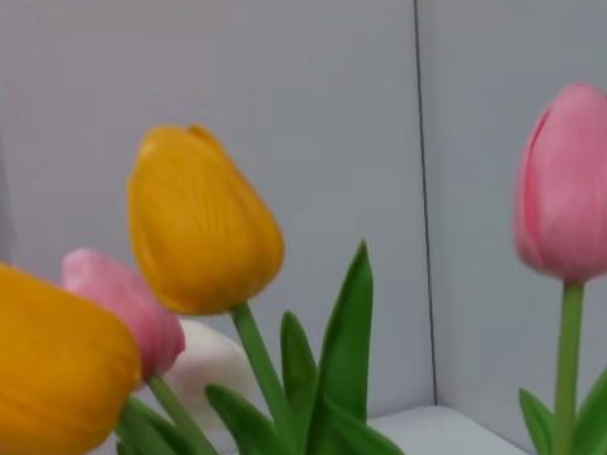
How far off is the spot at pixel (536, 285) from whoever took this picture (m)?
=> Roughly 0.697m.
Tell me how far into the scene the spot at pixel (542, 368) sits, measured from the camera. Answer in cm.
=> Around 71.0cm.
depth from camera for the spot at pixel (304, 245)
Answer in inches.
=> 30.6in.
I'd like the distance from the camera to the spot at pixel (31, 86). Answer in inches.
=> About 25.9in from the camera.
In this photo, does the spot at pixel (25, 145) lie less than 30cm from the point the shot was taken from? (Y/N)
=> N
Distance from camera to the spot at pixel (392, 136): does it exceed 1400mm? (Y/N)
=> N
